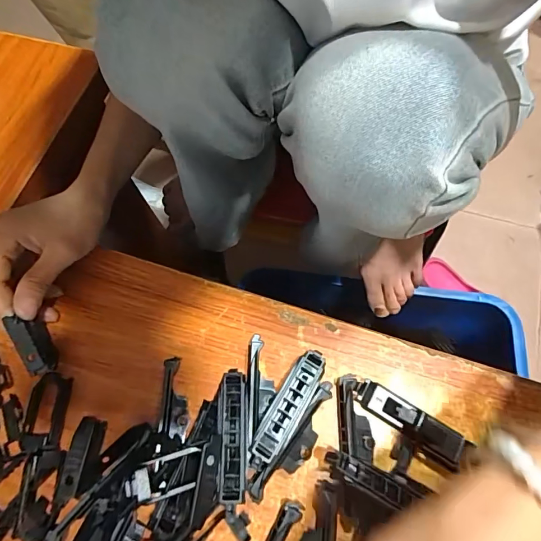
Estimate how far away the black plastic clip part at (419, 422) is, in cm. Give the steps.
Endpoints: (356, 390), (464, 457)
Physical size ≈ 8.4 cm
Apparent size = sqrt((464 - 356)^2 + (457 - 390)^2) = 127 px
Focal length ≈ 400 px
Depth = focal length * physical size / apparent size = 400 * 8.4 / 127 = 26.5 cm
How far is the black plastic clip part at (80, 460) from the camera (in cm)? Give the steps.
Endpoints: (95, 417), (62, 505)
Physical size ≈ 6.0 cm
Apparent size = sqrt((95 - 62)^2 + (505 - 417)^2) = 94 px
Depth = focal length * physical size / apparent size = 400 * 6.0 / 94 = 25.5 cm
